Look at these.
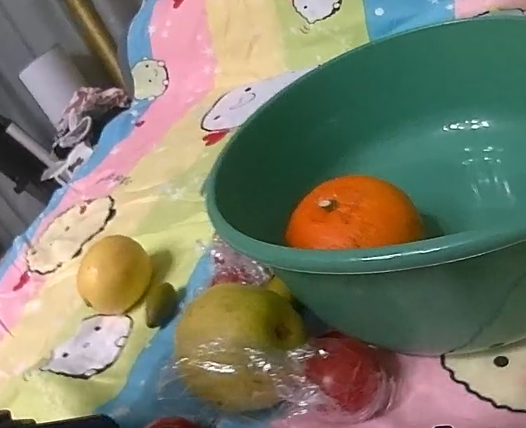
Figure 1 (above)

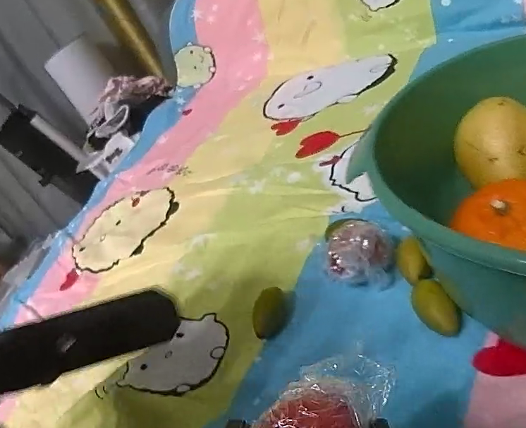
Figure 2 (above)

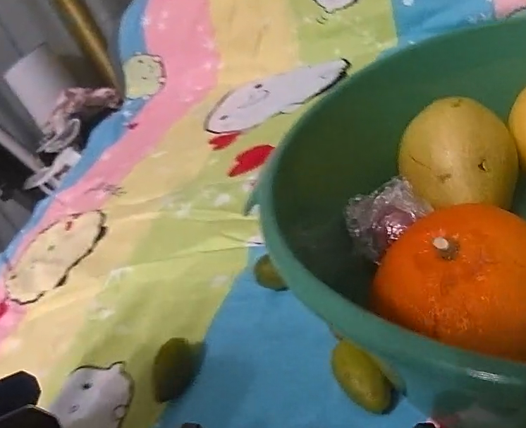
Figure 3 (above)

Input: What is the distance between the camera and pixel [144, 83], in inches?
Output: 26.1
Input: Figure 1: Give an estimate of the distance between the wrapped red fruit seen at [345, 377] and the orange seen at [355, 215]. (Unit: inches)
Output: 2.6
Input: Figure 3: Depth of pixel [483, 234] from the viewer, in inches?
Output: 4.4
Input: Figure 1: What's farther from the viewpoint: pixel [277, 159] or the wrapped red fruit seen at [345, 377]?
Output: pixel [277, 159]
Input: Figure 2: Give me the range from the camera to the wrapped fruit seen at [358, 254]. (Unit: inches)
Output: 8.4
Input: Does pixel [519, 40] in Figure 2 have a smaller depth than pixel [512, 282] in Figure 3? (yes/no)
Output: No.
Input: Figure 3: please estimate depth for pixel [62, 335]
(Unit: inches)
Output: 11.2
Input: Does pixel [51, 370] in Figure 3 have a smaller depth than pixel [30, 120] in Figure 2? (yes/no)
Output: Yes.
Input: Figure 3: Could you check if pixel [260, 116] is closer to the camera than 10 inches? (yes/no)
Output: No.
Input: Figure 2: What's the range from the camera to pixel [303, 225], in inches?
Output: 11.8
